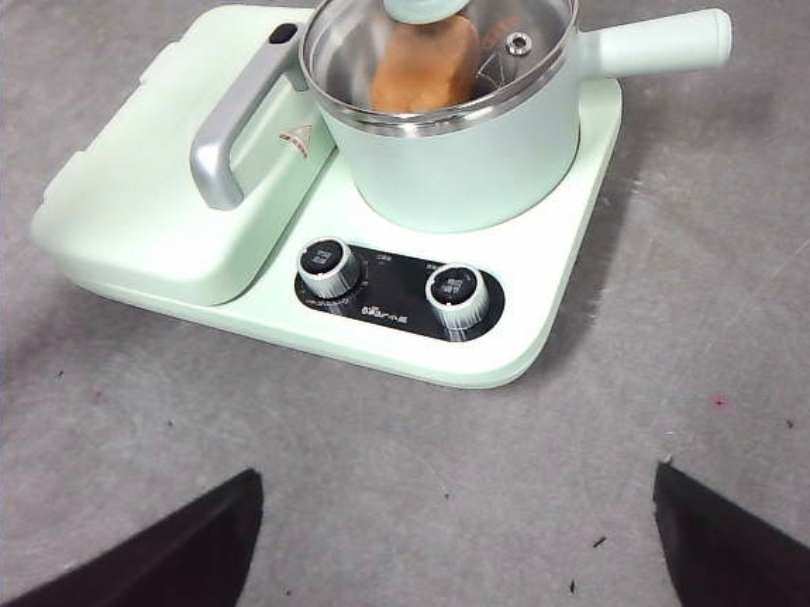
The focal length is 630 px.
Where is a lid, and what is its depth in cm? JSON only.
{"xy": [523, 34], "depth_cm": 32.6}
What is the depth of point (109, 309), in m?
0.490
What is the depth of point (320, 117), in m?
0.433
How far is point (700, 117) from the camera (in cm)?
47.8
